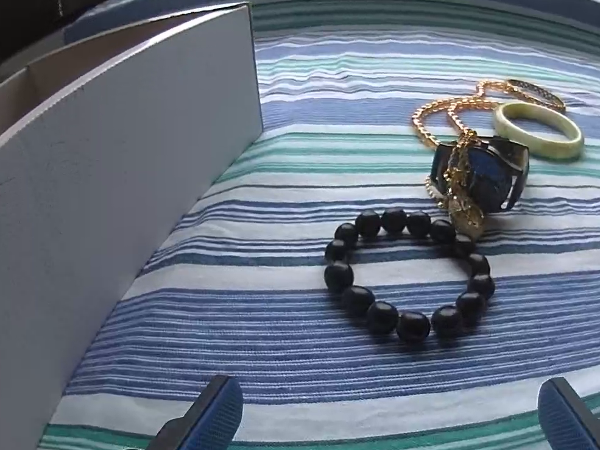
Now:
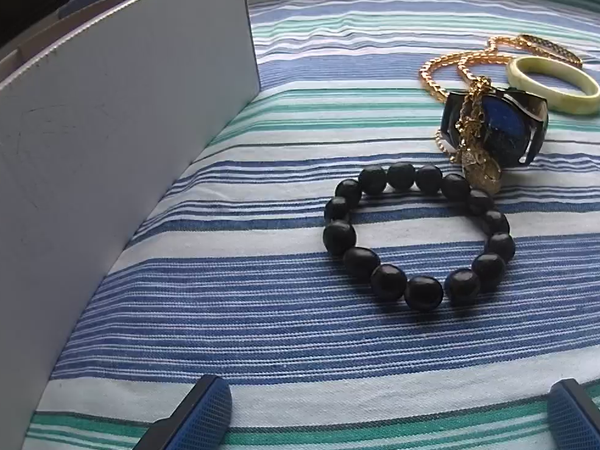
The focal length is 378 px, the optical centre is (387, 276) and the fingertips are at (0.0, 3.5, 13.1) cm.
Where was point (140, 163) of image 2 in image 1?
[154, 197]
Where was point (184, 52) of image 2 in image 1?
[196, 95]
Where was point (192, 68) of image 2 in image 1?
[202, 110]
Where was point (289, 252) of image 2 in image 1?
[293, 287]
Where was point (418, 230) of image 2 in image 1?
[409, 270]
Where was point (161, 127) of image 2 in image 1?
[173, 165]
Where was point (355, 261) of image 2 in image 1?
[352, 298]
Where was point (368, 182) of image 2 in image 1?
[364, 225]
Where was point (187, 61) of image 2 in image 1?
[198, 103]
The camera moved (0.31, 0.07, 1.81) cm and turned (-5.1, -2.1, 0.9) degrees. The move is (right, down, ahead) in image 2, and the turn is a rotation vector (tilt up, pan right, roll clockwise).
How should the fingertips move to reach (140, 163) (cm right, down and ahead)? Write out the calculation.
In image 1: (154, 197)
Lens distortion: too large to triangulate
Depth ≈ 14.3 cm
Right of the camera ≈ -11.5 cm
Down from the camera ≈ -5.3 cm
From the fingertips = (right, down, depth) - fingertips = (-11.5, -5.3, 14.3) - (0.0, 3.5, 13.1) = (-11.5, -8.8, 1.2) cm
Between the fingers? no
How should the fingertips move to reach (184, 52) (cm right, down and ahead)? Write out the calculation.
In image 1: (196, 95)
Lens distortion: too large to triangulate
Depth ≈ 14.6 cm
Right of the camera ≈ -10.3 cm
Down from the camera ≈ -11.3 cm
From the fingertips = (right, down, depth) - fingertips = (-10.3, -11.3, 14.6) - (0.0, 3.5, 13.1) = (-10.3, -14.8, 1.5) cm
Between the fingers? no
